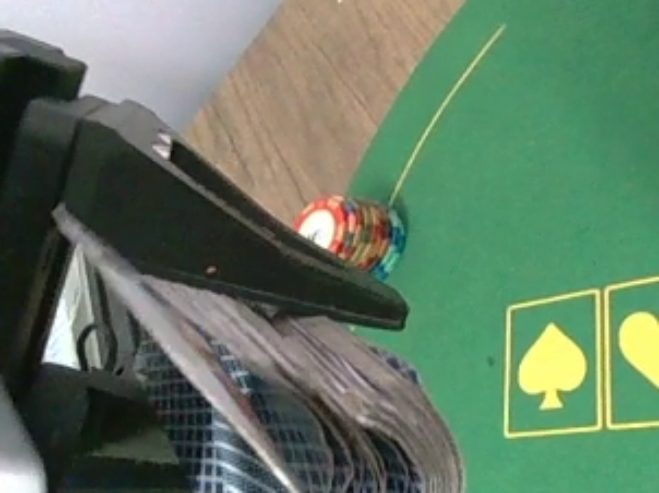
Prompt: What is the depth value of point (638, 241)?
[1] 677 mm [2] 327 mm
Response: [2]

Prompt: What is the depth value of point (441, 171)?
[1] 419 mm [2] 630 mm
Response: [1]

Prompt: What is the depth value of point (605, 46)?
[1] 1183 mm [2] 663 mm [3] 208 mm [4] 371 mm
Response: [4]

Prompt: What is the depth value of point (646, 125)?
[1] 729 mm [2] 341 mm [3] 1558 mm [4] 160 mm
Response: [2]

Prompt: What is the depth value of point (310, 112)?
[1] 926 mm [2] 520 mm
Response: [2]

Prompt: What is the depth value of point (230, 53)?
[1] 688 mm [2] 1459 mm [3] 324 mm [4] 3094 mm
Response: [1]

